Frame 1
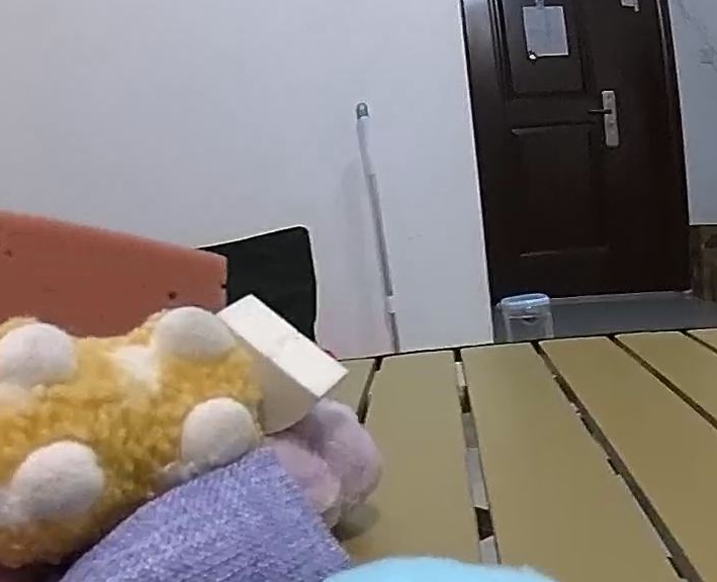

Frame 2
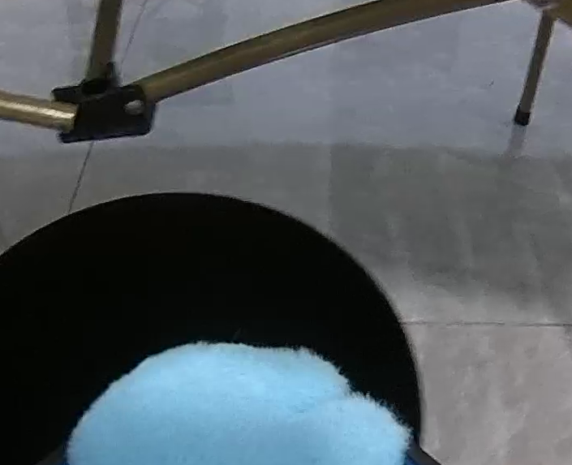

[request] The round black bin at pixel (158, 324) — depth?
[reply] 35 centimetres
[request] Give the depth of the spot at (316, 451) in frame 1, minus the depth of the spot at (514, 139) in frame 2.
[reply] -52 centimetres
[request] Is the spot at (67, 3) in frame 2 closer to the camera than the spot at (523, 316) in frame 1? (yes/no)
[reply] yes
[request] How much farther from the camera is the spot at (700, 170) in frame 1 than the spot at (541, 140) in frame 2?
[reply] 306 centimetres
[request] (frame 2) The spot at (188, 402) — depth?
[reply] 12 centimetres
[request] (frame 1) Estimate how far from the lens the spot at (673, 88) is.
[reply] 380 centimetres
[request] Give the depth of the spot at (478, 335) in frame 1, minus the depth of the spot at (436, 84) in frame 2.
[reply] 93 centimetres
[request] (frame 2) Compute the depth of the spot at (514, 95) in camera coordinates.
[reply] 83 centimetres
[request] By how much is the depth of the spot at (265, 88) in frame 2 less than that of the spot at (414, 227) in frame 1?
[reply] 94 centimetres
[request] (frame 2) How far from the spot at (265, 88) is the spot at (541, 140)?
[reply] 38 centimetres
